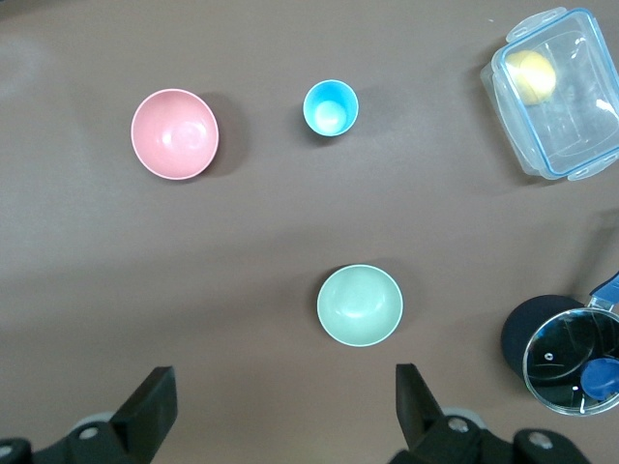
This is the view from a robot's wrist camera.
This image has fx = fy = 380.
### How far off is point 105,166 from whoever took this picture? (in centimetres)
approx. 63.0 centimetres

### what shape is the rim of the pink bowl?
round, a circle

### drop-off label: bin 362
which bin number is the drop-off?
The drop-off is bin 362.

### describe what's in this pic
A robot gripper's black fingers over a grey-brown surface with a few small bowls, a blue cup, a clear lidded container with something yellow inside, and a dark pot with a glass lid.

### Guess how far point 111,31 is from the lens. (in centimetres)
approx. 59.9 centimetres

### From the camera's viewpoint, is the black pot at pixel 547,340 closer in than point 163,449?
yes

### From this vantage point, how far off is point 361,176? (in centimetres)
approx. 61.4 centimetres

